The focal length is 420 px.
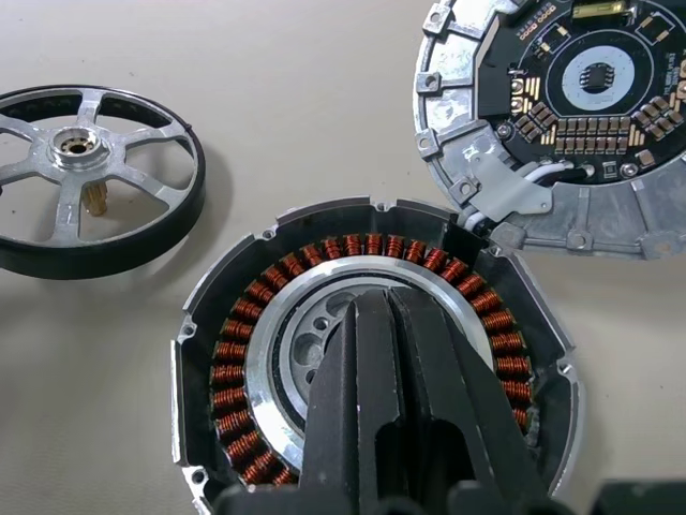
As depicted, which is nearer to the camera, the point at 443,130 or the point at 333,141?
the point at 443,130

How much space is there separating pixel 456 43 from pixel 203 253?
4.41 inches

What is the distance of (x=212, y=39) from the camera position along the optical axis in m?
0.25

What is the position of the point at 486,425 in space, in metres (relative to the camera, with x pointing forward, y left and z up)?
(0.061, -0.022, -0.025)

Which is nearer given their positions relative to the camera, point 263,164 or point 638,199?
point 638,199

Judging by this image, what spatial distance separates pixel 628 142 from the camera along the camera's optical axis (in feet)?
0.34

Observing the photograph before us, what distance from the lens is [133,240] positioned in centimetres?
13.4

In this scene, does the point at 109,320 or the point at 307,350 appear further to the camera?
the point at 109,320

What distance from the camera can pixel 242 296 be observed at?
0.12 metres

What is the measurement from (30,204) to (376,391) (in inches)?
6.83

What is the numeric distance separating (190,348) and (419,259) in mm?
66

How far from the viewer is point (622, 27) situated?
0.10 m

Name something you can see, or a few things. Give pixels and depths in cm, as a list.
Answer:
- motor housing [281, 238]: 12.5 cm
- lid [564, 119]: 10.9 cm
- spoked rotor [90, 178]: 13.9 cm

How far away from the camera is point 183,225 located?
0.488 ft

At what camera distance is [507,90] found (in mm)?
113

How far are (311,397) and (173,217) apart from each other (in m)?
0.10

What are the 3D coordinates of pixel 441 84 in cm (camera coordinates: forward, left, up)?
(11.7, -2.9, 4.8)

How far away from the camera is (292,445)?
9.4 cm
